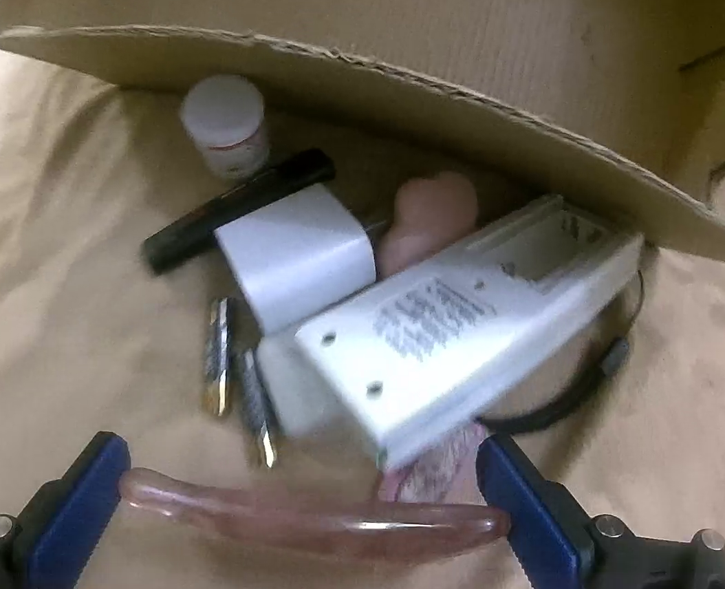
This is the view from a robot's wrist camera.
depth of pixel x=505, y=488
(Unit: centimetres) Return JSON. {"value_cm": 9.2}
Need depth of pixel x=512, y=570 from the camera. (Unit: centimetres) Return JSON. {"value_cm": 13.1}
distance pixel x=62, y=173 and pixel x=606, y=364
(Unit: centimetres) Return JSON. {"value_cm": 25.2}
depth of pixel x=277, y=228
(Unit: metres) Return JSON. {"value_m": 0.137}
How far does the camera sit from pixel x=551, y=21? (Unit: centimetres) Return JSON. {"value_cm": 15.3}
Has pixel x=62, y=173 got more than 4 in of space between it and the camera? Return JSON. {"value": true}
